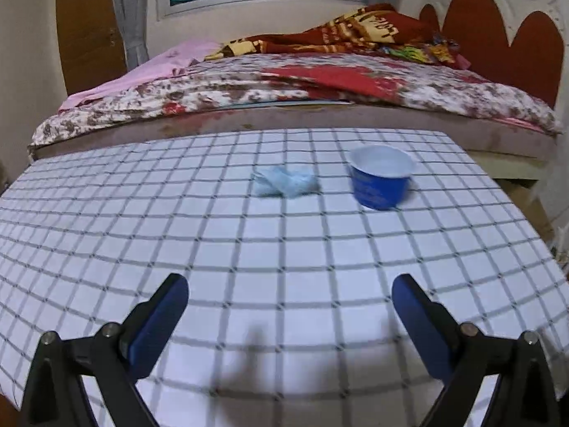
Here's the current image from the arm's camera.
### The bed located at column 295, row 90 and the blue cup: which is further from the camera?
the bed

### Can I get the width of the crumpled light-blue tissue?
3.5 centimetres

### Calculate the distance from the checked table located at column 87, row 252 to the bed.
49.0 centimetres

